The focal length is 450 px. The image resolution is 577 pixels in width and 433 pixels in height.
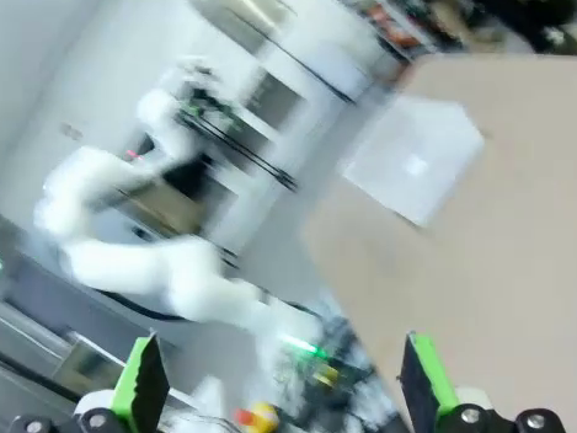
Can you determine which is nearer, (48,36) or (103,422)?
(103,422)

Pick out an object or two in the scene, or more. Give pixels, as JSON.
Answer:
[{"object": "basket", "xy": [378, 181]}]

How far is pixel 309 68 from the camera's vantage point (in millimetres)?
3957

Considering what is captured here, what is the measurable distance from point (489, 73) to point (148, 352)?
865mm

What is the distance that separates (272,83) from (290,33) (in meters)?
0.49

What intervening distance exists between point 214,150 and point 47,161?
158.3cm

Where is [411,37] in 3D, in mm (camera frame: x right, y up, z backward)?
(919, 1330, -3056)

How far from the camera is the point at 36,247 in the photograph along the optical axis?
3.87m

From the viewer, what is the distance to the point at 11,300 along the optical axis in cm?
402.4

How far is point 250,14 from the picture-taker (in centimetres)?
372.9

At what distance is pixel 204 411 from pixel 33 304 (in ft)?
12.41

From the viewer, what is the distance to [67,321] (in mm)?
4243

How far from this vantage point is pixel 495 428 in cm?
8.8

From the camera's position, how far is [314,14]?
3872mm

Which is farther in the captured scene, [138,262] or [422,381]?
[138,262]

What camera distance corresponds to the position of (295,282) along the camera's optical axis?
9.857ft

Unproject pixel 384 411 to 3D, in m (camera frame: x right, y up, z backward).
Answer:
(0.177, -0.357, -0.752)

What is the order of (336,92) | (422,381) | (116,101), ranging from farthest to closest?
(336,92) → (116,101) → (422,381)
